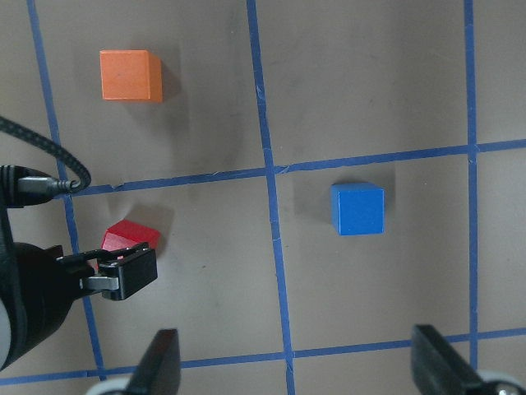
jaw alignment to the blue block at pixel <357, 203> - 8.5 cm right; 2.4 cm up
the red block at pixel <125, 234> distance (gripper tips) - 31.2 cm
viewer distance to the blue block at pixel <357, 203> - 40.6 cm
